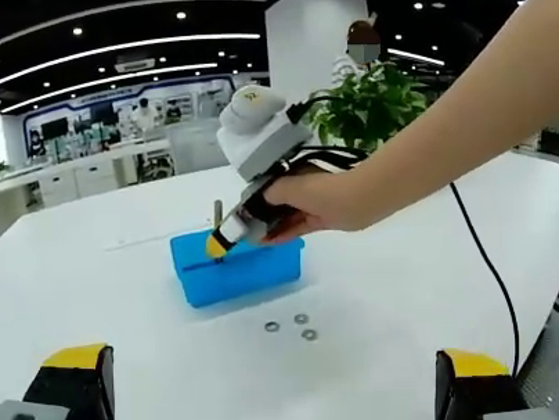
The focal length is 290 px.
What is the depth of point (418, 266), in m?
0.379
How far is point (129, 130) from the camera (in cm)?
449.3
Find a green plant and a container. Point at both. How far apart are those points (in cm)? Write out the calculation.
Green plant: at (377, 101), depth ≈ 65.8 cm
Container: at (253, 268), depth ≈ 35.5 cm
Gap in the image plane ≈ 43.4 cm
Depth gap = 65.8 - 35.5 = 30.3 cm
Total distance = √(gap in the image plane² + depth gap²) = √(43.4² + 30.3²) = 52.9 cm
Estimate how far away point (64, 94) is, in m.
3.989
